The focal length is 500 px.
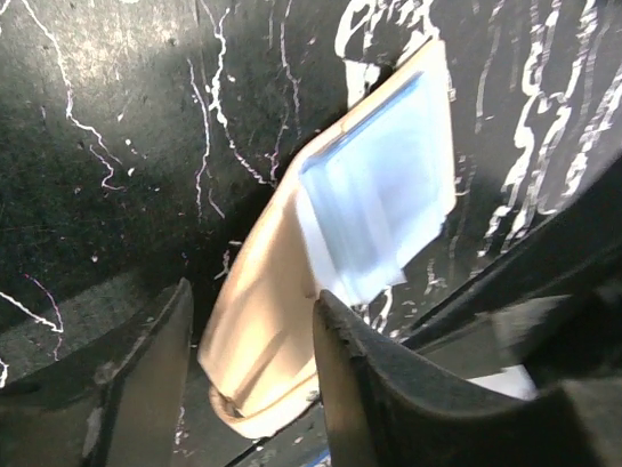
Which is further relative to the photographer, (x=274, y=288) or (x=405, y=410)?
(x=274, y=288)

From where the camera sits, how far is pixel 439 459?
2.65 inches

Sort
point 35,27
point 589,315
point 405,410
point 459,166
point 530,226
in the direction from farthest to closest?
point 530,226
point 459,166
point 589,315
point 35,27
point 405,410

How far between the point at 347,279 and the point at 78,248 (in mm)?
122

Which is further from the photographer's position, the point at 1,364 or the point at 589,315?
the point at 589,315

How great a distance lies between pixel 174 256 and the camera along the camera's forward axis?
165 mm

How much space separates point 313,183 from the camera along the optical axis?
0.614ft

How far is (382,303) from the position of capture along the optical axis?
11.51 inches

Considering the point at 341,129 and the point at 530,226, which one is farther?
the point at 530,226

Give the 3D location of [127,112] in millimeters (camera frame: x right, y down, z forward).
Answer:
(-50, -33, 129)

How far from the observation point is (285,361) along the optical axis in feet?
0.71

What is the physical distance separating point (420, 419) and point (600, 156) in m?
0.44

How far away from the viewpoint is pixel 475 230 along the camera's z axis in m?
0.33

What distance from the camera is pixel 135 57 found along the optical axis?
0.12m

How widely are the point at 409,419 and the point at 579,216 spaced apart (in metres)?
0.11

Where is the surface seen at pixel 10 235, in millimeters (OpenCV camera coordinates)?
(-79, 1, 122)

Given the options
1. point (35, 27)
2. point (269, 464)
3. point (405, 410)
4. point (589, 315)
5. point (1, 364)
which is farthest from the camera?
point (269, 464)

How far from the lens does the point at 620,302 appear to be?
0.18 m

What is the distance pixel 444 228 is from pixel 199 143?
188mm

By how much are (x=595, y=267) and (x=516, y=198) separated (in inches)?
8.02

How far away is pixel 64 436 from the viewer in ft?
0.22

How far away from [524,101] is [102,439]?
0.28m

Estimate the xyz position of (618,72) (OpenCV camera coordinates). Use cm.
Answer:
(21.3, -11.3, 36.7)
